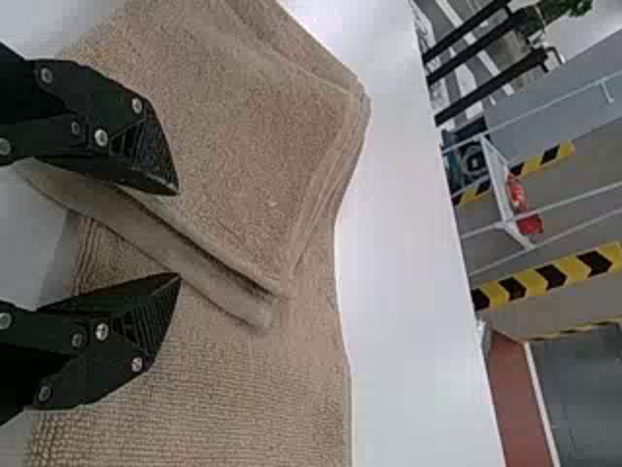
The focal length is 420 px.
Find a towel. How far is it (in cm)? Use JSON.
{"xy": [259, 102], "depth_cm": 28.1}
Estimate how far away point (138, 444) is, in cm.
16.6
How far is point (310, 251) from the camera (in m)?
0.278
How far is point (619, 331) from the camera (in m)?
5.323
